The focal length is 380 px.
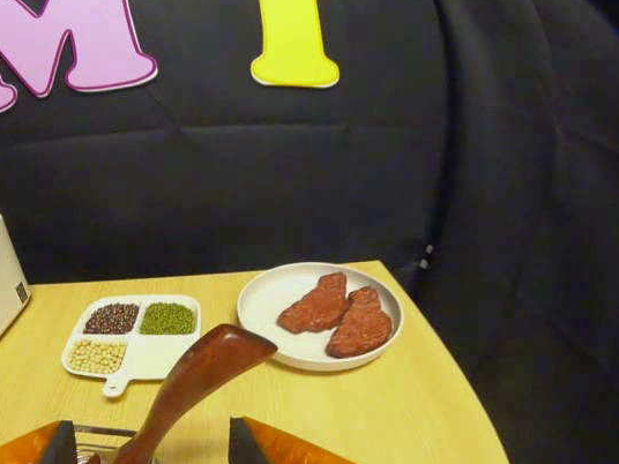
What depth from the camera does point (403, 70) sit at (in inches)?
25.90

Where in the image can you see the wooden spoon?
(163, 414)

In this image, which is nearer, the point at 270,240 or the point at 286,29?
the point at 286,29

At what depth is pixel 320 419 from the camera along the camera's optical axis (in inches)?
11.95

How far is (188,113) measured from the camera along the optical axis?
55.6cm

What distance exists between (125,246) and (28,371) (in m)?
0.343

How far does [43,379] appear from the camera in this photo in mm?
293

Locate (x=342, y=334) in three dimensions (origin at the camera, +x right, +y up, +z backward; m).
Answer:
(0.043, -0.124, -0.403)

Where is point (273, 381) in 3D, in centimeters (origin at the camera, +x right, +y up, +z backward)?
(-2.7, -16.7, -34.6)

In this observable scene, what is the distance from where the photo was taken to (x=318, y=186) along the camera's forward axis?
0.685 metres

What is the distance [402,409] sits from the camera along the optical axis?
1.046 ft

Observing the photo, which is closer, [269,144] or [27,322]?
[27,322]

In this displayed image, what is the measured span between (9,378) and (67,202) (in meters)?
0.372

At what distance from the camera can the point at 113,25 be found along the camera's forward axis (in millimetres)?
454

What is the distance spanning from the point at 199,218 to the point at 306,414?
0.438m

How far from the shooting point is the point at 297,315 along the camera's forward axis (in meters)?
0.436

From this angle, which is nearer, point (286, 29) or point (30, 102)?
point (30, 102)

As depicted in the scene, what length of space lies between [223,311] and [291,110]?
15.46 inches
